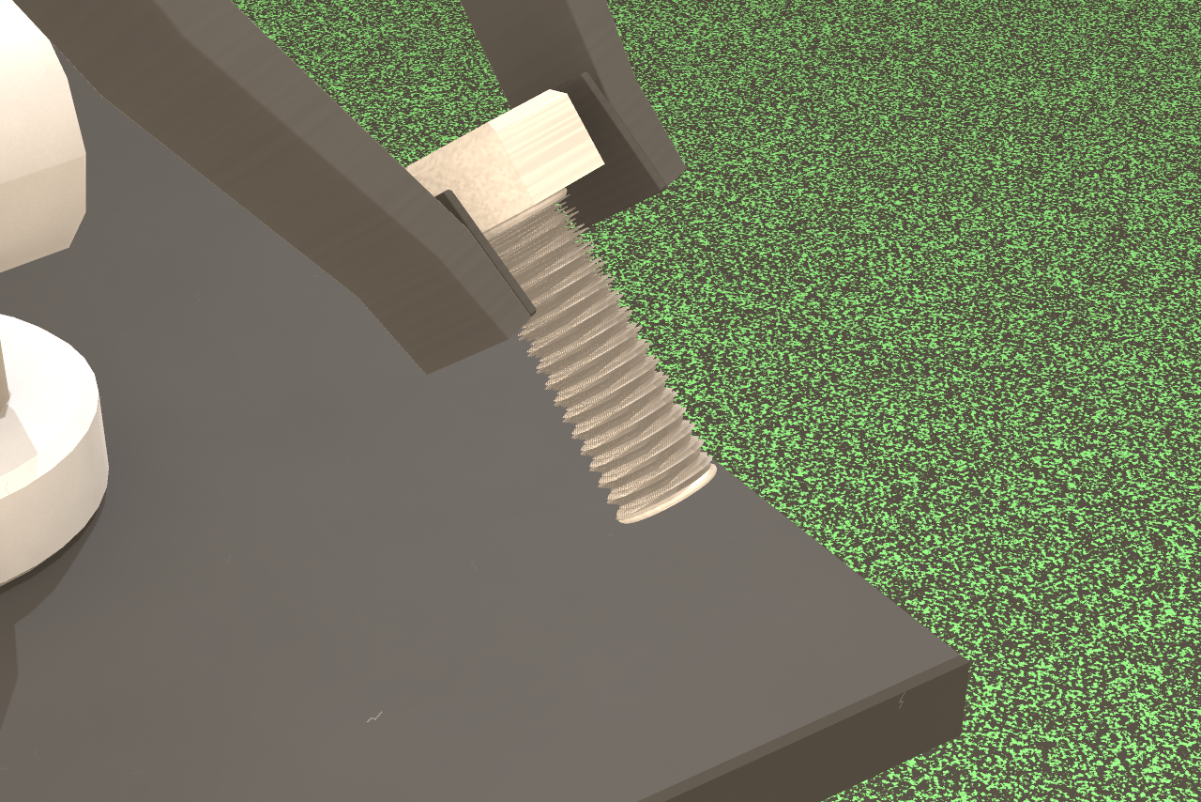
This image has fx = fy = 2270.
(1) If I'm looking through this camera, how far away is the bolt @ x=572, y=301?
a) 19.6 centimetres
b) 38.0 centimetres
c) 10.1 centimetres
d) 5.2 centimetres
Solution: b)
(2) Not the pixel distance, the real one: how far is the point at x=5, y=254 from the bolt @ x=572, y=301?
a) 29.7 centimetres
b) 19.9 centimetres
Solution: a)
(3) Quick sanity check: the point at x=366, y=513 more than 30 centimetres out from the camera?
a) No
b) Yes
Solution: b)
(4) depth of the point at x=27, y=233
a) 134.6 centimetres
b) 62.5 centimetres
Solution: b)
